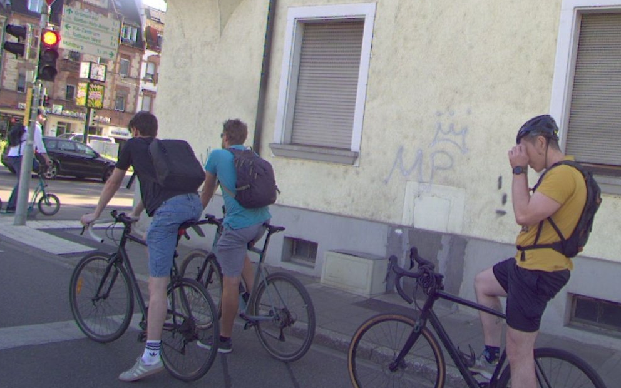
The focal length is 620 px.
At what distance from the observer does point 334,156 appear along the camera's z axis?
825 cm

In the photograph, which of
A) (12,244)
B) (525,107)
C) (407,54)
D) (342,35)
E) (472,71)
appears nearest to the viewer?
(525,107)

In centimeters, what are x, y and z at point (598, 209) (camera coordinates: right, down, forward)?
(161, 9, 328)

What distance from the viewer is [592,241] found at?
3336mm

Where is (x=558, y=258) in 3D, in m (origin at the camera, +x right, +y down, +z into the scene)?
(1.39, 0.35, 3.32)

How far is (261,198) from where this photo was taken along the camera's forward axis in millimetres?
5037

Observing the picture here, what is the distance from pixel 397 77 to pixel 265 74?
2.18 m

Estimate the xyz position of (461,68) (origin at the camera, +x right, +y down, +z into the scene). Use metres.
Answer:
(1.82, -1.45, 7.22)

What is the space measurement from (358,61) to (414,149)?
158 cm

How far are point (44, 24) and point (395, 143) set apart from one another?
60549 mm

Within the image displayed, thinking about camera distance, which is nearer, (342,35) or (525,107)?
(525,107)

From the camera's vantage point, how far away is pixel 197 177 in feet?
14.4

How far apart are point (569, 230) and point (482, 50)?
13.9 ft

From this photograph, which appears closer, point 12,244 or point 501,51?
point 501,51

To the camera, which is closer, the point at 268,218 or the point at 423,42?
the point at 268,218

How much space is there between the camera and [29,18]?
5977 cm

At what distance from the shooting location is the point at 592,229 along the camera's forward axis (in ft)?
10.8

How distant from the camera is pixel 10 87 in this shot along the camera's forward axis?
195ft

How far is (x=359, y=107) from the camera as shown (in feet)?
26.6

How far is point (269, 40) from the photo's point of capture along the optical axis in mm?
9074

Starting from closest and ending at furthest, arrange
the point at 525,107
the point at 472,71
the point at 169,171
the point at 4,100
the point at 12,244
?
the point at 169,171
the point at 525,107
the point at 472,71
the point at 12,244
the point at 4,100

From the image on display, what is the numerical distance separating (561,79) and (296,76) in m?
3.90

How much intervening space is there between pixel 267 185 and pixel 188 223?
86 cm
